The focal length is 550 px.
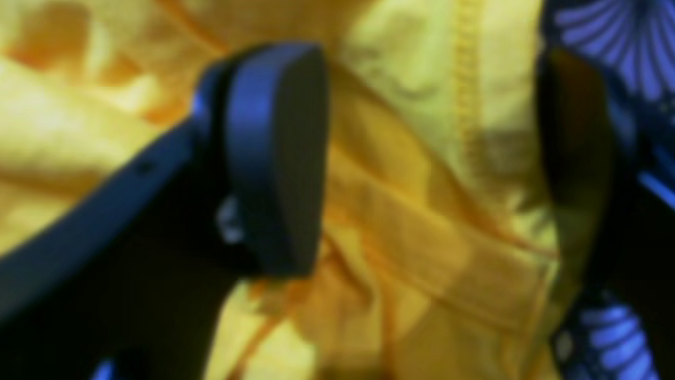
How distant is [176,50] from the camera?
0.346 feet

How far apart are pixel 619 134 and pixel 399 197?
3.9 centimetres

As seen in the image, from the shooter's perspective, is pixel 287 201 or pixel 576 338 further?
pixel 576 338

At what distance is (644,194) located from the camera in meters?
0.070

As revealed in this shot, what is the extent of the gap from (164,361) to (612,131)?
0.069 meters

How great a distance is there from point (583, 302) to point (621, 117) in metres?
0.050

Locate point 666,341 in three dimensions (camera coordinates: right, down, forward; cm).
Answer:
(4.6, 2.2, 7.4)

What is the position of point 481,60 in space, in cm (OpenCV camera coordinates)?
(2.1, -1.9, 7.9)

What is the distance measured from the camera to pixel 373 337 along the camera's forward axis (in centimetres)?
10.0

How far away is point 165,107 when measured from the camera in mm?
112

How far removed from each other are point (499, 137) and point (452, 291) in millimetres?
29

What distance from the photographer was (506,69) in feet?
0.257

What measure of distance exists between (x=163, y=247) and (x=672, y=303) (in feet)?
0.227

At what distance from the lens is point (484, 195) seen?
8.9 centimetres

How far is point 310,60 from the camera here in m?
0.087

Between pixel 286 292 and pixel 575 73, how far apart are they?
63 mm

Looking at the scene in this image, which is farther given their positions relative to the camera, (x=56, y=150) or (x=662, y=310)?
(x=56, y=150)

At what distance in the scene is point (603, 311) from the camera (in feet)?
0.354

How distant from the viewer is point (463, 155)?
87 millimetres

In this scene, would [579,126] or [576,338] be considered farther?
[576,338]

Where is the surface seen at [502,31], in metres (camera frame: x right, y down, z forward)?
(0.024, -0.023, 0.077)
